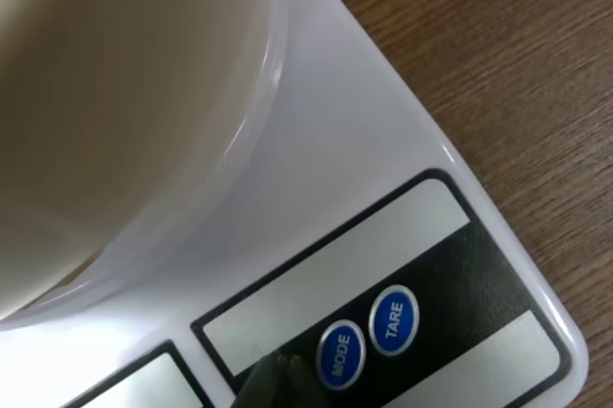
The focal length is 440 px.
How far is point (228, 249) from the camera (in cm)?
10.0
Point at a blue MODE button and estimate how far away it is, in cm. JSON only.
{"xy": [340, 357], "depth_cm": 9.8}
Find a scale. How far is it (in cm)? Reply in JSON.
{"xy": [356, 265], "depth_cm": 9.9}
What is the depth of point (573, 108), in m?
0.120
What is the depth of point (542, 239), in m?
0.115
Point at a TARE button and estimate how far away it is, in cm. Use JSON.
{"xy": [394, 317], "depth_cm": 9.8}
